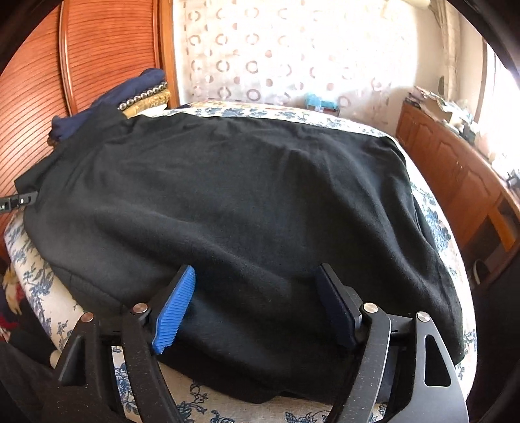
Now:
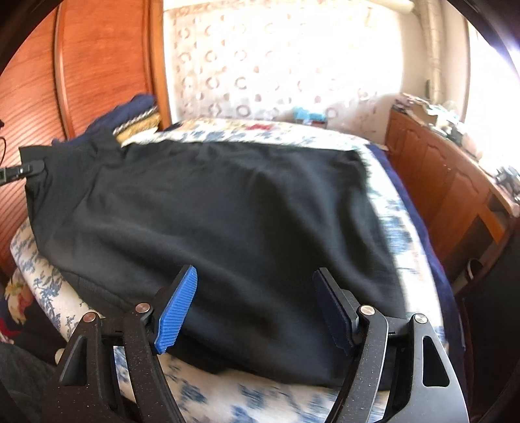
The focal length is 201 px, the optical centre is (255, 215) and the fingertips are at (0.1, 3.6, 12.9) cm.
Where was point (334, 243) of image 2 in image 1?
[388, 235]
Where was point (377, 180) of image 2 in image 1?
[410, 171]
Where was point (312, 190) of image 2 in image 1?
[354, 174]
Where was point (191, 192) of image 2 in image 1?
[211, 169]
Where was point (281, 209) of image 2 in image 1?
[324, 192]
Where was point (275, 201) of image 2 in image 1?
[315, 183]
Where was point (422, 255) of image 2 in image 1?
[459, 254]
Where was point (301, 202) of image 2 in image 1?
[345, 187]
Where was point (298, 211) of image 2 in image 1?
[345, 197]
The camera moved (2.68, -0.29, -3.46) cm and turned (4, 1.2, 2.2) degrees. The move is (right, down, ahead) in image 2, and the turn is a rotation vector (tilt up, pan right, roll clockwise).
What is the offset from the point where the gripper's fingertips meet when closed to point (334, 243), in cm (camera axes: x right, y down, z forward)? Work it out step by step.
In image 1: (388, 235)
Lens distortion: too large to triangulate
Estimated depth ≈ 14.8 cm
Right of the camera ≈ 6.3 cm
Down from the camera ≈ 2.2 cm
From the fingertips = (right, down, depth) − fingertips = (6.3, 2.2, 14.8) − (0.1, 3.6, 12.9) = (6.2, -1.4, 1.9) cm
Between the fingers? no
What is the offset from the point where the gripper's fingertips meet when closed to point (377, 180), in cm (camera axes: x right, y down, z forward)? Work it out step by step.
In image 1: (410, 171)
Lens distortion: too large to triangulate
Estimated depth ≈ 26.4 cm
Right of the camera ≈ 18.8 cm
Down from the camera ≈ -5.4 cm
From the fingertips = (right, down, depth) − fingertips = (18.8, -5.4, 26.4) − (0.1, 3.6, 12.9) = (18.7, -9.0, 13.5) cm
Between the fingers? no
